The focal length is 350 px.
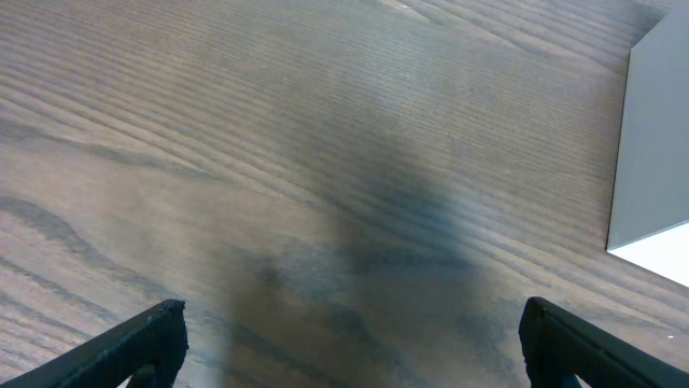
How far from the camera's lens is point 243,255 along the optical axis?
0.184 meters

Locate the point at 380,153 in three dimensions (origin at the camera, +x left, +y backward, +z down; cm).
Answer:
(-2.1, -21.8, -2.5)

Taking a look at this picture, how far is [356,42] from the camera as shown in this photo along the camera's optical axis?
0.255m

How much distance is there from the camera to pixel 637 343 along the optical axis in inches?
7.25

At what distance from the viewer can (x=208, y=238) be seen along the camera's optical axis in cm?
18.6

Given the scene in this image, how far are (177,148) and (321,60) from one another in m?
0.113

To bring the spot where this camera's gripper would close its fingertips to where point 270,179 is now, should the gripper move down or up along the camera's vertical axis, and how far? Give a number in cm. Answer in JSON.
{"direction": "up", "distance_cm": 4.2}

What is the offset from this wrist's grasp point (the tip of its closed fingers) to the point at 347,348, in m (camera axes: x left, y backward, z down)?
(-0.001, -0.075, 0.041)

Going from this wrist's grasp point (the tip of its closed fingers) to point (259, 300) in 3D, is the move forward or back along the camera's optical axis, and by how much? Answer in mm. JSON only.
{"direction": "forward", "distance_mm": 80}

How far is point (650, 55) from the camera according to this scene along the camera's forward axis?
0.818 ft

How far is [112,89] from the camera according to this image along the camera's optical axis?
8.61 inches

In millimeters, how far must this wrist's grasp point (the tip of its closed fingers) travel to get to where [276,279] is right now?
93

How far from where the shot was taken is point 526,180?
8.66 inches

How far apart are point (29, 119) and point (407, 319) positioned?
246mm

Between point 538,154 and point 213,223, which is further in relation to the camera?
point 538,154

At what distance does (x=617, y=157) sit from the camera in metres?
0.235

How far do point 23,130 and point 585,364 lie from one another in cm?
27.9

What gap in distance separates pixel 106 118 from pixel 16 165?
5.1cm

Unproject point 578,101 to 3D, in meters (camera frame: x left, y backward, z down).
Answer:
(-0.169, -0.252, -0.067)

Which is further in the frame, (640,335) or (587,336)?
(640,335)

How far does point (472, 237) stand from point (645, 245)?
3.49 inches

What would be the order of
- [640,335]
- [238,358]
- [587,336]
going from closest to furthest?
[587,336]
[238,358]
[640,335]

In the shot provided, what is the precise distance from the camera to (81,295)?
16.8cm

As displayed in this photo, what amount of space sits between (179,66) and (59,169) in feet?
0.311

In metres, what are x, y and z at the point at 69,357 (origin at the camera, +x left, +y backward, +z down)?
(0.053, -0.066, 0.031)

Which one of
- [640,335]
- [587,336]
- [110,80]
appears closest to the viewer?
[587,336]

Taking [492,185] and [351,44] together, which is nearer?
[492,185]
